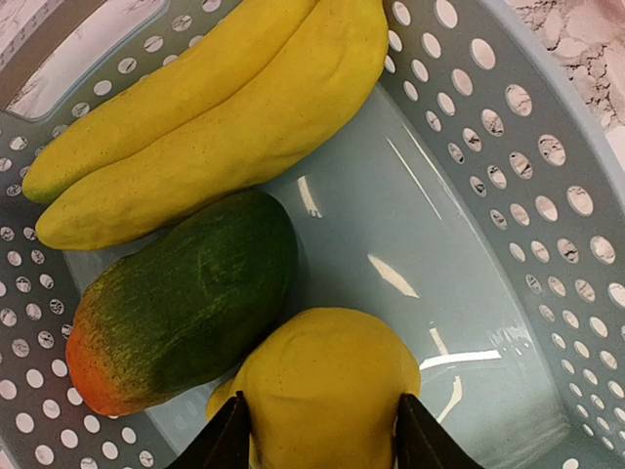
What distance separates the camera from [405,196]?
135 mm

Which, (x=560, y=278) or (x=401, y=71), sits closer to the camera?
(x=560, y=278)

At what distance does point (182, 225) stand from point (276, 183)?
0.049 metres

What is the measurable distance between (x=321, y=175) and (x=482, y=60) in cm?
8.3

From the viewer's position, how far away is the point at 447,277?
0.436ft

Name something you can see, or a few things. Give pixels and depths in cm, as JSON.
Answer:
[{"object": "blue-grey basket", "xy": [508, 147], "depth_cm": 8.2}]

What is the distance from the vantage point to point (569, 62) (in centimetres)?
13.0

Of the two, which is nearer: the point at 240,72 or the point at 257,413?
the point at 257,413

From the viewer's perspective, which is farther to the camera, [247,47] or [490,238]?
[490,238]

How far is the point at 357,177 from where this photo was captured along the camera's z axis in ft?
0.449

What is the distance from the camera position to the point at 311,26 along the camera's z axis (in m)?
0.094

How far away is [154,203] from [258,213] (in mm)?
40

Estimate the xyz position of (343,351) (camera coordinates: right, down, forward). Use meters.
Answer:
(0.007, 0.030, 0.087)

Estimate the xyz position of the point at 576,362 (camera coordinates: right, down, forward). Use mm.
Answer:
(105, 50, 100)

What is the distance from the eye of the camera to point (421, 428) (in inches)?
2.67

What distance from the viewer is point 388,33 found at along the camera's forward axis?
0.092 metres

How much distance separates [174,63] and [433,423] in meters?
0.153

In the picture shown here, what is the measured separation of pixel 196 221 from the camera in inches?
4.07
